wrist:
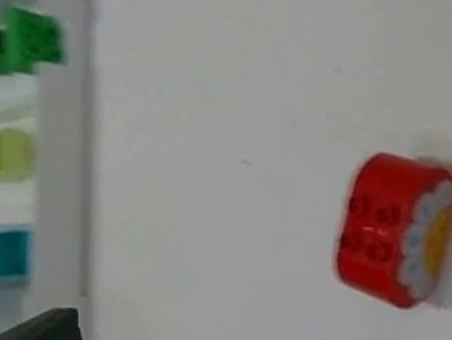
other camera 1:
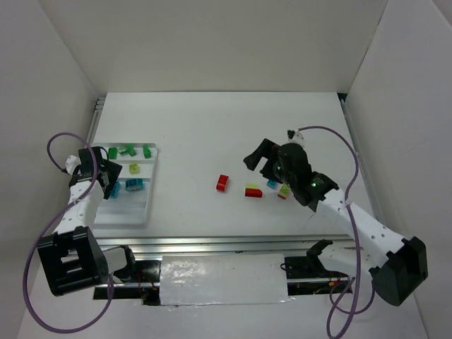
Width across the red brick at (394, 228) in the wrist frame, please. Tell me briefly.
Approximately 1.9 inches.
